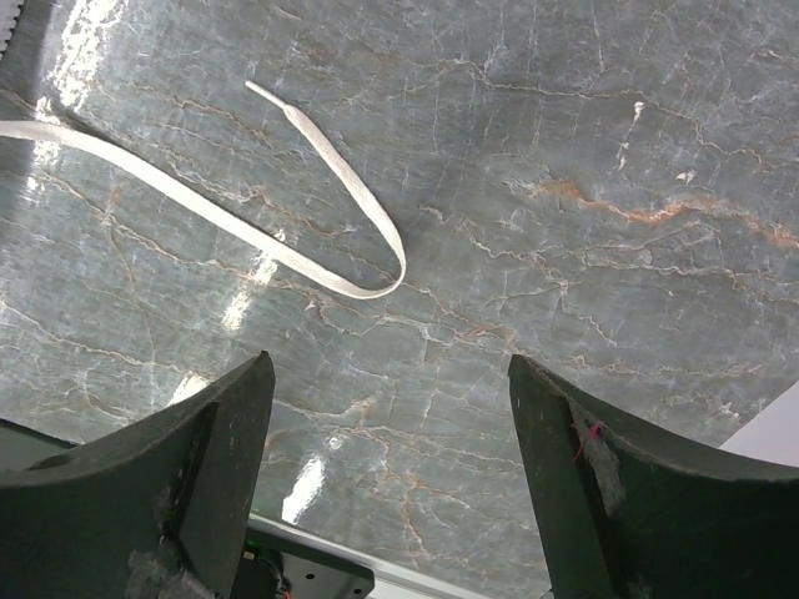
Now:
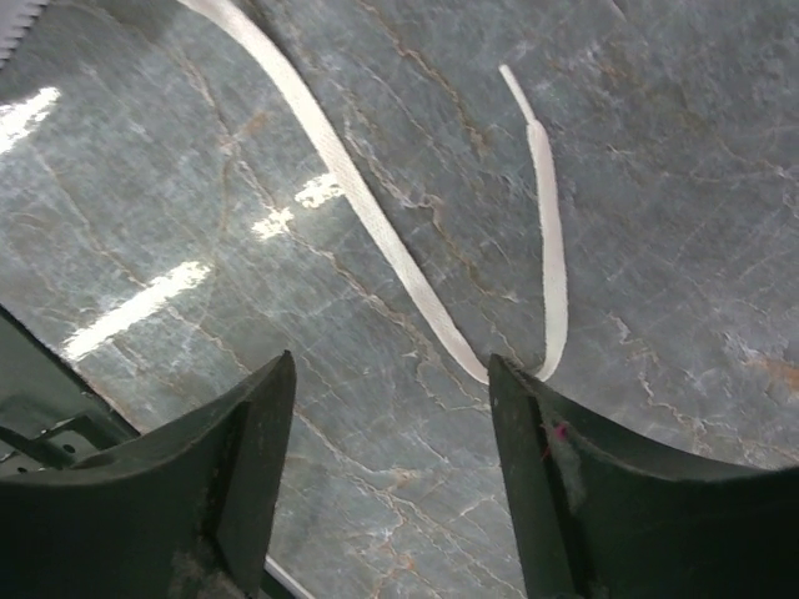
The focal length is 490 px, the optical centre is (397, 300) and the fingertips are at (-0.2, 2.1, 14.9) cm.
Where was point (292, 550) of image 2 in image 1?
[323, 518]
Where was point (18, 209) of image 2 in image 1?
out of view
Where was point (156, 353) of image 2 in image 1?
[136, 400]
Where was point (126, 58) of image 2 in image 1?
[10, 193]
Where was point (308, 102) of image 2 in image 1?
[142, 165]
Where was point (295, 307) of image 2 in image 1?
[212, 312]
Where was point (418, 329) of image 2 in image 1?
[303, 284]
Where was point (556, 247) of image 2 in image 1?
[353, 179]
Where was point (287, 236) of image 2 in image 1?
[178, 262]
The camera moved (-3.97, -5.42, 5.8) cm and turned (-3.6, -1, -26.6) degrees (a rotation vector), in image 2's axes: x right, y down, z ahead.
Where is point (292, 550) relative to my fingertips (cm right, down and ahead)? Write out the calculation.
Same point in image 1: (323, 518)
Lens distortion: small
Corrected for the turn = (323, 518) rotated by (3.6, 1, 26.6) degrees = (253, 430)
Parallax in y = 430 - 550 = -120 px
Pixels from centre = 430 - 300 = 130 px
Depth = (focal length * move down - pixels from centre * move ahead) / parallax = (490 * (-5.42) - 130 * 5.8) / (-120) = (-2655.8 - 754) / (-120) = -3409.8 / (-120) = 28.4 cm
Right of the camera ≈ -6.1 cm
Down from the camera ≈ 14.7 cm
Offset = (right, down, depth) - fingertips = (-6.1, 14.7, 28.4) - (-0.2, 2.1, 14.9) = (-5.9, 12.6, 13.5) cm
Between the fingers? no
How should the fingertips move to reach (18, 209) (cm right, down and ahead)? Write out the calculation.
Same point in image 1: out of view, so can't triangulate
Estimated depth ≈ 18.6 cm
Right of the camera ≈ -14.6 cm
Down from the camera ≈ -3.5 cm
Offset = (right, down, depth) - fingertips = (-14.6, -3.5, 18.6) - (-0.2, 2.1, 14.9) = (-14.4, -5.6, 3.7) cm
Between the fingers? no
